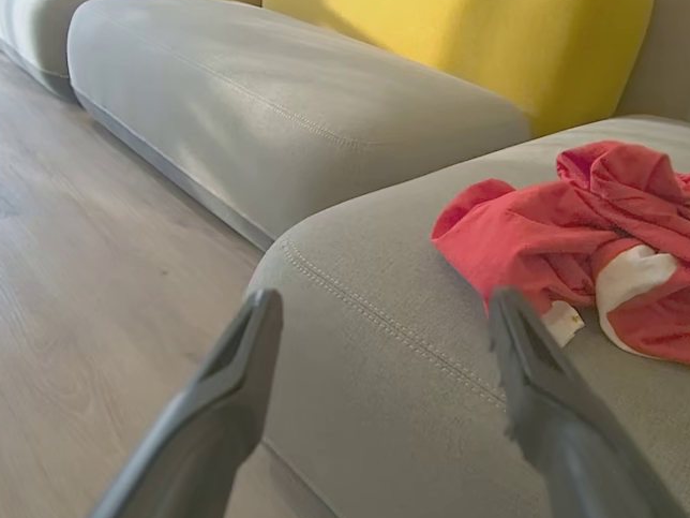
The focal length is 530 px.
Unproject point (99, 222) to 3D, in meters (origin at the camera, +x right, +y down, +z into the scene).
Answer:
(-0.504, -0.076, 1.133)

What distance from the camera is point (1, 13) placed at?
1.697 meters

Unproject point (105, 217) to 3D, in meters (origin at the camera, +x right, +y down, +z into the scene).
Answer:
(-0.499, -0.088, 1.150)

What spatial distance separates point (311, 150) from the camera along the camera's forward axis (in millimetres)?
817

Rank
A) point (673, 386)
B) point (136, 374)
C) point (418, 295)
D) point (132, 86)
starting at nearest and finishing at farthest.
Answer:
point (673, 386) < point (418, 295) < point (136, 374) < point (132, 86)

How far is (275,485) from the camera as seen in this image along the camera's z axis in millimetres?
661

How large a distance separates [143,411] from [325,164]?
1.403 feet

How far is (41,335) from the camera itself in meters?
0.845

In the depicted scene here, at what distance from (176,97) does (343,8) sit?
1.935 feet

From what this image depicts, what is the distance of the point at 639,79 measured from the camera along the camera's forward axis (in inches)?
46.20

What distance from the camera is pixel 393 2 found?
1.270m

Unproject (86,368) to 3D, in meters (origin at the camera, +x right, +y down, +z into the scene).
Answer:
(-0.370, 0.157, 0.796)

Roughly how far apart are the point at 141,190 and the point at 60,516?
0.811 m

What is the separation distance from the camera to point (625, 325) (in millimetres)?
380

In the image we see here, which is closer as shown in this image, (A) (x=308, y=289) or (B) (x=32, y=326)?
(A) (x=308, y=289)

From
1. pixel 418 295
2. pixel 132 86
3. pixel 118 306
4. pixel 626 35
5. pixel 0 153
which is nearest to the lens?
pixel 418 295

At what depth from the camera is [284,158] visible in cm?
85.6

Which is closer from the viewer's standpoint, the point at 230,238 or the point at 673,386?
the point at 673,386

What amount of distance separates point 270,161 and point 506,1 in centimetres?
61.2

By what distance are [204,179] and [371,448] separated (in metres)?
0.747

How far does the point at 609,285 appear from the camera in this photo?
1.221 ft

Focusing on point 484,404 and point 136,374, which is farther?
point 136,374

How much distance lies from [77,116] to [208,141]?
82.8 centimetres
